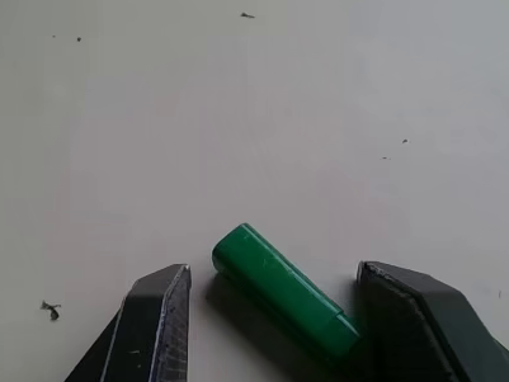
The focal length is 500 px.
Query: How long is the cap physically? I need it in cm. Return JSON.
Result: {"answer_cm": 3.2}
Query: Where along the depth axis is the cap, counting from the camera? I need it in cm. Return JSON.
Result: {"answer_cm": 9.6}
